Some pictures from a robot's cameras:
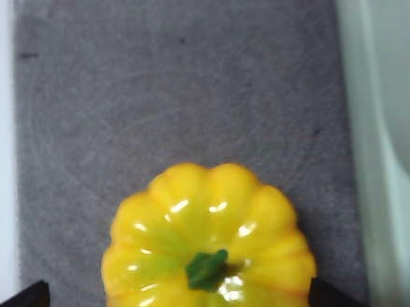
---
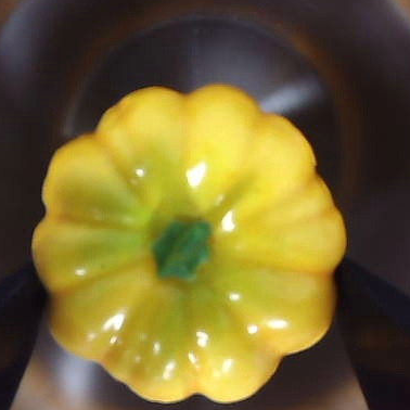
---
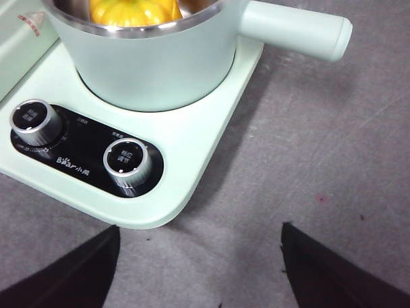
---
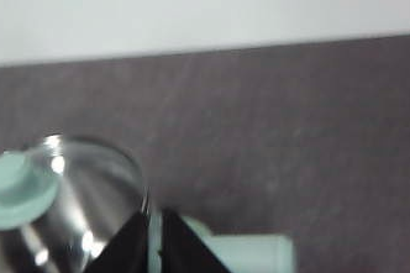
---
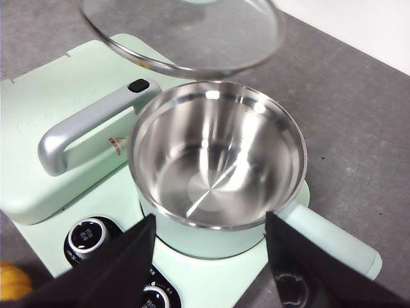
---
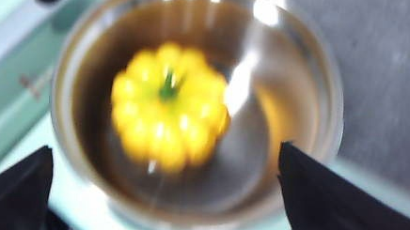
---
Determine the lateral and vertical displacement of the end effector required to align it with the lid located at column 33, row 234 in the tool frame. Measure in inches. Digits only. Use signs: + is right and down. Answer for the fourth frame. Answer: -2.8, +4.9
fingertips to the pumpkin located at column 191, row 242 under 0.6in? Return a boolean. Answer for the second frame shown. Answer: false
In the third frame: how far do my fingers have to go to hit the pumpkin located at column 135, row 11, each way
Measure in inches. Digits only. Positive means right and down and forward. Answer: -2.1, -3.8, +6.8
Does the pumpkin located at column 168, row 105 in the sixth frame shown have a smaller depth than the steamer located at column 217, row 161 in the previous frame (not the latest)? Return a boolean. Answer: true
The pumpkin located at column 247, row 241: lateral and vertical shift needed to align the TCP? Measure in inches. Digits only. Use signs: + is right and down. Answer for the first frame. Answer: +0.9, -0.2
